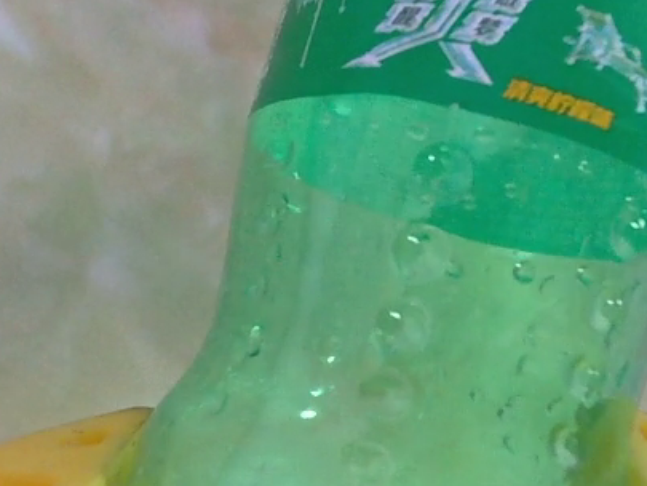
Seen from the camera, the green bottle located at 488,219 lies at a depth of 6 cm.
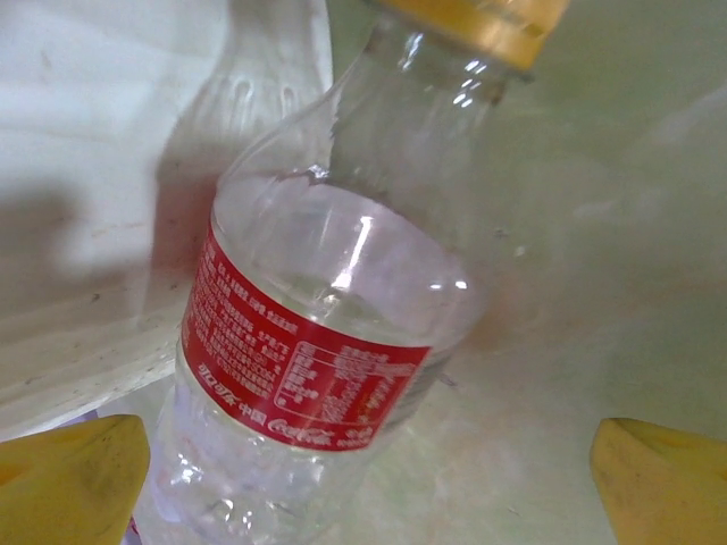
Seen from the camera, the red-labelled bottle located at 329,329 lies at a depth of 7 cm.
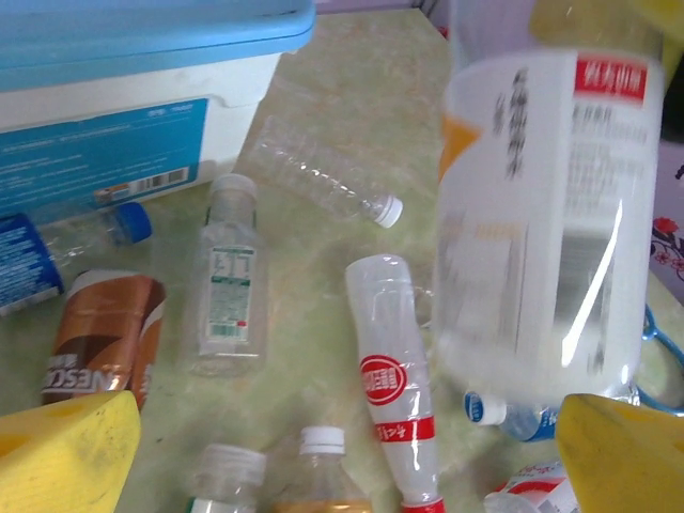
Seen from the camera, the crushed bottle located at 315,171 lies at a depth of 45 cm.
